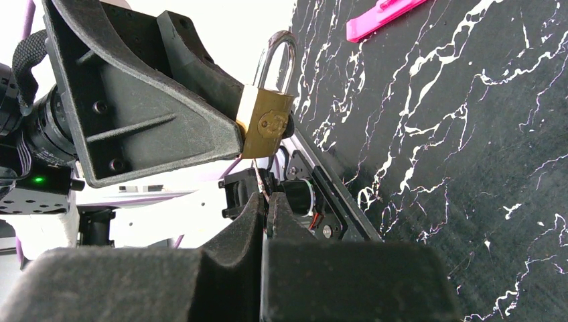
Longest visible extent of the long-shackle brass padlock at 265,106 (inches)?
2.3 inches
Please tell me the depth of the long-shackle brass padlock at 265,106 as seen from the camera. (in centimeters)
12.6 centimeters
